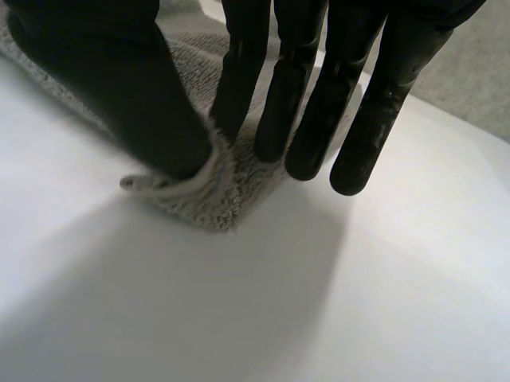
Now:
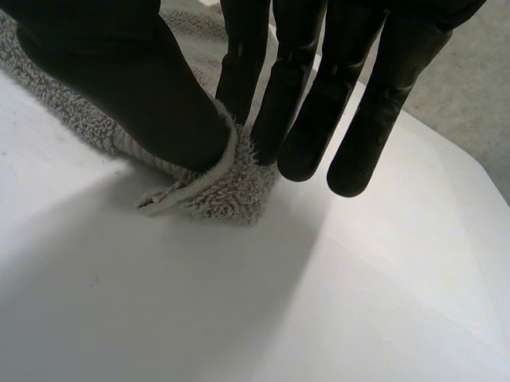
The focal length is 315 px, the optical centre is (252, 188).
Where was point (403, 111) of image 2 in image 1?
[429, 104]
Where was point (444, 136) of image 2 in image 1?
[475, 125]
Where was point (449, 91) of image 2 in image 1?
[477, 78]
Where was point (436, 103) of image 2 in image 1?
[463, 93]
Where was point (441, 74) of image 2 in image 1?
[466, 63]
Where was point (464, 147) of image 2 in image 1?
[499, 134]
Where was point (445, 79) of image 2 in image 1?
[471, 68]
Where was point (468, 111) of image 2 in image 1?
[499, 96]
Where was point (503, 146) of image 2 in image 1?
out of view
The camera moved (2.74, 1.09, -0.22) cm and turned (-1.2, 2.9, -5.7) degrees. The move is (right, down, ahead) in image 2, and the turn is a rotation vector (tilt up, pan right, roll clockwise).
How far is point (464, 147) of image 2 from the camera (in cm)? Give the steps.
Same point in image 1: (499, 134)
Lens distortion: small
Corrected for the turn = (499, 134) rotated by (1.2, -2.9, 5.7) degrees = (479, 153)
Shift in x = 479 - 464 = 15 px
Pixels from centre = 479 - 252 = 227 px
Depth = (focal length · move right - pixels from centre · move ahead) / shift = (315 · 2.74 - 227 · (-0.22)) / 15 = (863.1 - (-49.94)) / 15 = 913.04 / 15 = 60.9 cm
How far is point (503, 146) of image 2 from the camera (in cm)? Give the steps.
Same point in image 1: out of view, so can't triangulate
Estimated depth ≈ 59.5 cm
